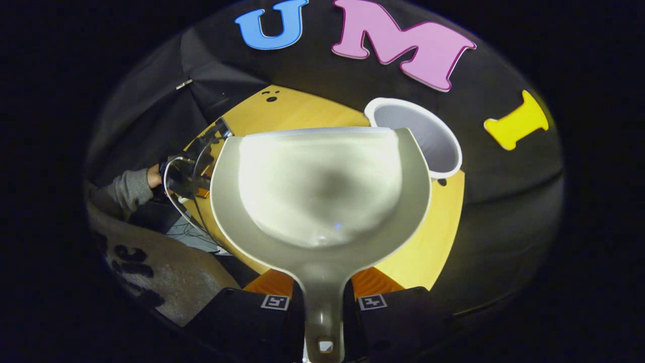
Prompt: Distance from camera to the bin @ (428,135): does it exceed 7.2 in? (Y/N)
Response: Y

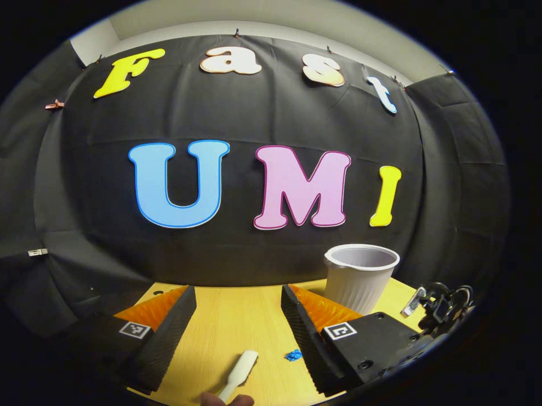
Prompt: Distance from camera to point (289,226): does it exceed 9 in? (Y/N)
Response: Y

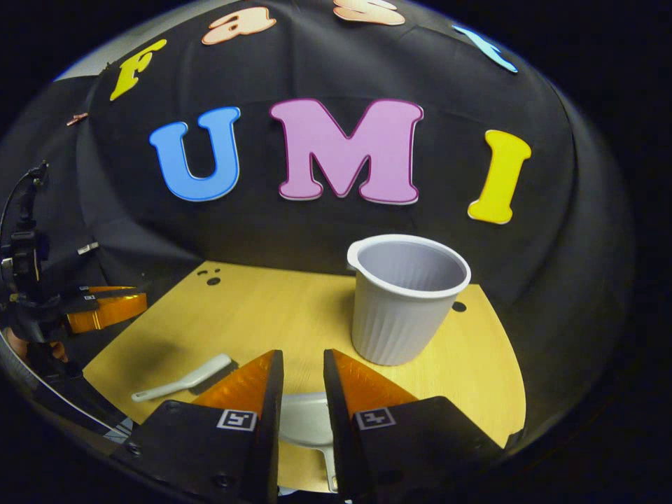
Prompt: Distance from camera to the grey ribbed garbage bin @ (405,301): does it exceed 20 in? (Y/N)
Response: N

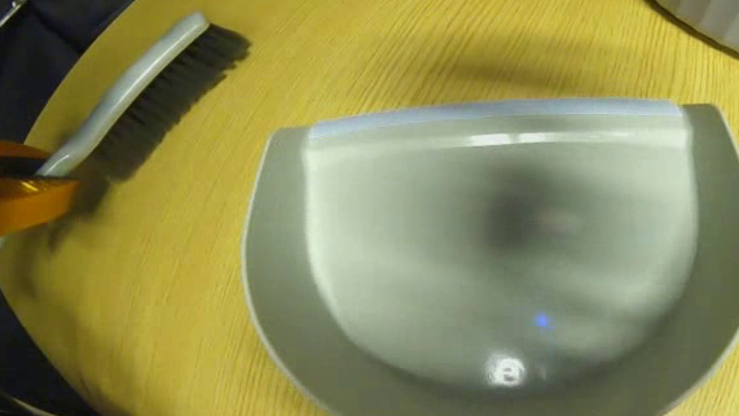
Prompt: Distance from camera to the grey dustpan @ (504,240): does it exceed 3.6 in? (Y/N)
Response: Y

